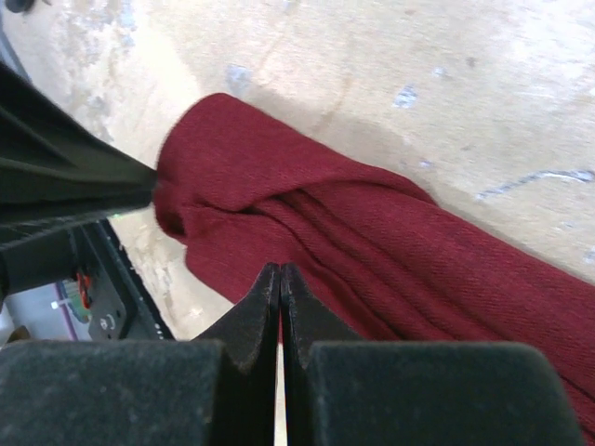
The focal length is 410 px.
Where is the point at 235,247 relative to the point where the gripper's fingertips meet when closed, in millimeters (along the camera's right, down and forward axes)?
(-20, -7, 23)

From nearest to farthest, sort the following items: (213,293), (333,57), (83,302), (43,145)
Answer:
(43,145), (333,57), (213,293), (83,302)

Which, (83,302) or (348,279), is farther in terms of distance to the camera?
(83,302)

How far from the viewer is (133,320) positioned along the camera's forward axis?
311mm

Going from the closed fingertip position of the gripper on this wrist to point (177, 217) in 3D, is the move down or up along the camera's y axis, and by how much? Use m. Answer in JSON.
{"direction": "up", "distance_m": 0.020}

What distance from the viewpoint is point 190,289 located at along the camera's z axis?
0.25 m

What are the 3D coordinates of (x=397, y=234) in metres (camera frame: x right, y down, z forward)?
(0.032, 0.004, 0.130)

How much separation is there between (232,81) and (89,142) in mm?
70

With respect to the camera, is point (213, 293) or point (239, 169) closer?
point (239, 169)

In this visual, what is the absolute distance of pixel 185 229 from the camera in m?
0.18

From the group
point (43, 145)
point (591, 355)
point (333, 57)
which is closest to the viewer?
point (591, 355)

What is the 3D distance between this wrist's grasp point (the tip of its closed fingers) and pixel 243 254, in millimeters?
28

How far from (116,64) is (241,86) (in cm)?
12.5

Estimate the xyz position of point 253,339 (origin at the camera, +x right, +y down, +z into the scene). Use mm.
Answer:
(-9, 23, 79)

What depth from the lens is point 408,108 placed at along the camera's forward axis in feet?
0.44

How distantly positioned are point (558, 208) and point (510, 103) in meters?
0.03

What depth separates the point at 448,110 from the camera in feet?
0.41

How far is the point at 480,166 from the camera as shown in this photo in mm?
122

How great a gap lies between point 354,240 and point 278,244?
33mm

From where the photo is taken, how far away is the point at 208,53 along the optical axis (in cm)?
19.5

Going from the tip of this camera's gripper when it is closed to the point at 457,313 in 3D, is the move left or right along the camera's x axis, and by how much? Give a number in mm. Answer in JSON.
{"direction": "right", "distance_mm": 56}

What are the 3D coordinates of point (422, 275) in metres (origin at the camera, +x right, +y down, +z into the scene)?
(0.039, 0.017, 0.128)

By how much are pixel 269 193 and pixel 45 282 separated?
26.5cm

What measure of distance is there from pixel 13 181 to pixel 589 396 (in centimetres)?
16.8

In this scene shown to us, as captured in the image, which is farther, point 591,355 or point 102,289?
point 102,289

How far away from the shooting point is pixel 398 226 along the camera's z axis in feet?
0.42

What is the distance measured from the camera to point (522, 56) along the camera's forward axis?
0.358 feet
